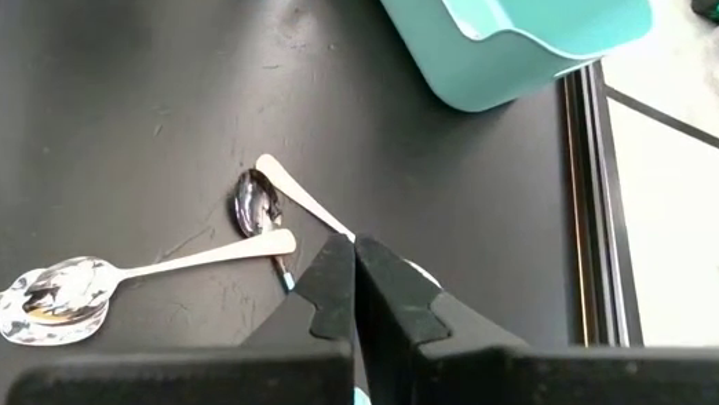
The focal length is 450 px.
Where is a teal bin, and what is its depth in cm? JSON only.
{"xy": [513, 8], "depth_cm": 47.9}
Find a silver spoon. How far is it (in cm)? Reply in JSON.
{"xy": [270, 167], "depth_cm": 33.7}
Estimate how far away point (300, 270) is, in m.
0.32
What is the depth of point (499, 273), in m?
0.39
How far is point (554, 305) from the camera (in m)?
0.39
